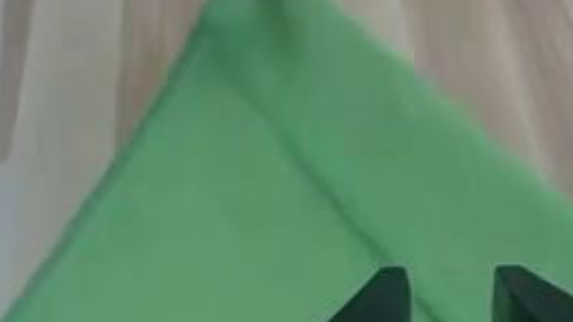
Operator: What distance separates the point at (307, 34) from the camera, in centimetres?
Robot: Approx. 33.5 centimetres
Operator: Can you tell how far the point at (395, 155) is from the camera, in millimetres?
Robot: Approx. 297 millimetres
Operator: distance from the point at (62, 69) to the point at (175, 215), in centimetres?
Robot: Approx. 9.8 centimetres
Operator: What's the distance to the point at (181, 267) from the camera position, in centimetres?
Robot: Approx. 28.1 centimetres
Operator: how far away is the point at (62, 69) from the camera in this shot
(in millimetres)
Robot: Approx. 342 millimetres
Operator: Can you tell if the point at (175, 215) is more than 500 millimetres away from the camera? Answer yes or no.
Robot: No
